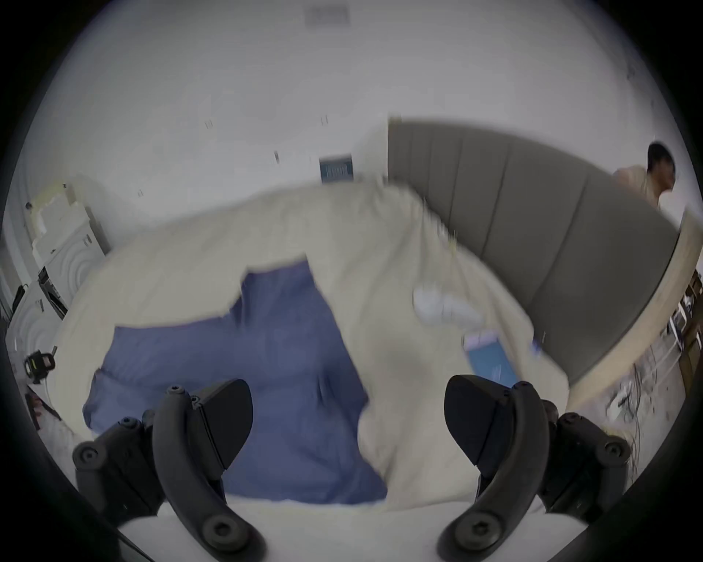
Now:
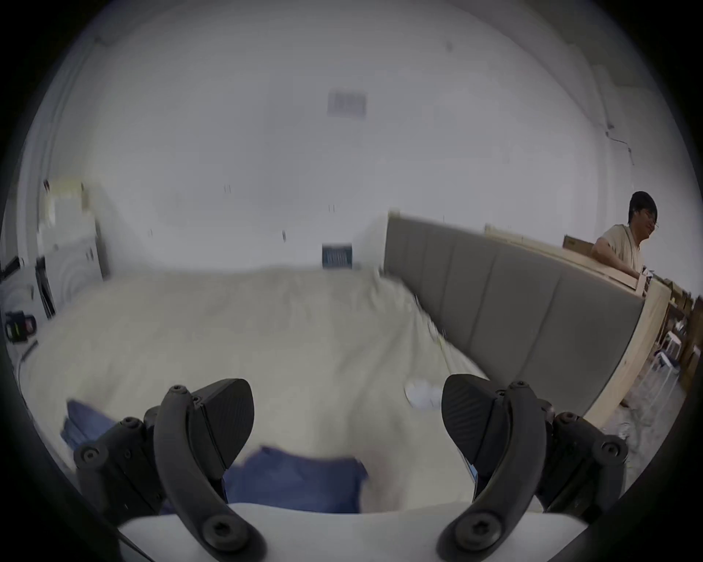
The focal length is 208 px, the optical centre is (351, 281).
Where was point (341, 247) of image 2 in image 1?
[340, 159]
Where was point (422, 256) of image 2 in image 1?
[427, 157]
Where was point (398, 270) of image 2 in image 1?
[404, 174]
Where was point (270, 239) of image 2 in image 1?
[262, 162]
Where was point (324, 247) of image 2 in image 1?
[322, 162]
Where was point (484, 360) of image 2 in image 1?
[502, 265]
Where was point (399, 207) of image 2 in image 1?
[399, 112]
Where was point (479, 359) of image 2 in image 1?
[496, 264]
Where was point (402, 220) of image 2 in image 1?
[403, 124]
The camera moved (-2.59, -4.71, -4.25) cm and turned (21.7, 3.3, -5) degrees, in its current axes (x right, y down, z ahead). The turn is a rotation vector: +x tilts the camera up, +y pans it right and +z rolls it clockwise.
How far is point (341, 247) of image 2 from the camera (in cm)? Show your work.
In image 1: (340, 159)
Lens distortion: too large to triangulate
Depth by eye ≈ 120.2 cm
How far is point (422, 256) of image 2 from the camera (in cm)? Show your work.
In image 1: (427, 157)
Lens distortion: too large to triangulate
Depth by eye ≈ 70.4 cm
